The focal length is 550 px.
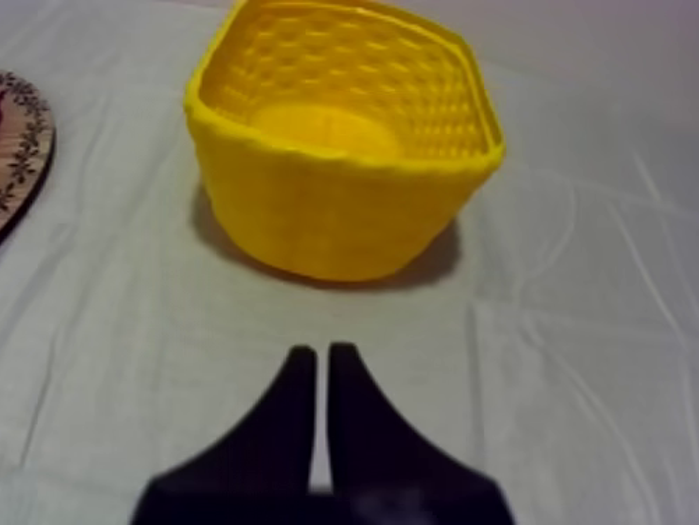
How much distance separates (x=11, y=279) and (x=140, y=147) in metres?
0.149

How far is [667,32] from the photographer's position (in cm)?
55.7

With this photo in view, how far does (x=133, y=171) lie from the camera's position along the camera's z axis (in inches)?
14.53

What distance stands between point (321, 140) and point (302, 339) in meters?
0.186

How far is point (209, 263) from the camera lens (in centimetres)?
32.8

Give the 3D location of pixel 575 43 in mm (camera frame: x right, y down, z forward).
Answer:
(276, -267, 583)

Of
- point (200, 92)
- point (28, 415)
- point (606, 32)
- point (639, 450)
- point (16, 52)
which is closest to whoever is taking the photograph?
point (28, 415)

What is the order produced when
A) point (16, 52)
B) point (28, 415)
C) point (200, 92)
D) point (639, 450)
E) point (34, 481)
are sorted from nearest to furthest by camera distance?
point (34, 481) → point (28, 415) → point (200, 92) → point (639, 450) → point (16, 52)

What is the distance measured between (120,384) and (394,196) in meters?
0.172

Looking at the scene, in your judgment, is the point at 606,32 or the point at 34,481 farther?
the point at 606,32

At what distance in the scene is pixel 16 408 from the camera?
9.32 inches

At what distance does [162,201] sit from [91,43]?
261 millimetres

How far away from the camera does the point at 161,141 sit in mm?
396

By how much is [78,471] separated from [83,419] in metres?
0.028

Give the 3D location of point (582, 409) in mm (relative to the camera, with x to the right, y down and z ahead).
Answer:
(147, 92, 310)

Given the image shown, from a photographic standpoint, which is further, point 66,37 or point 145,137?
point 66,37

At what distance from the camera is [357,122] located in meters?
0.445

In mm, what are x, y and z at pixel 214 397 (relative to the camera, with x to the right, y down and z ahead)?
(-70, 70, 270)

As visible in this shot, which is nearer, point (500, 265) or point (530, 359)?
point (530, 359)

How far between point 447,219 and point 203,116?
0.484 feet

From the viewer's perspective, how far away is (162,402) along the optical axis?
26.1 cm

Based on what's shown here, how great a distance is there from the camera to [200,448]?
0.812 ft

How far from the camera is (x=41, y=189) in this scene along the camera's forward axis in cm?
33.9
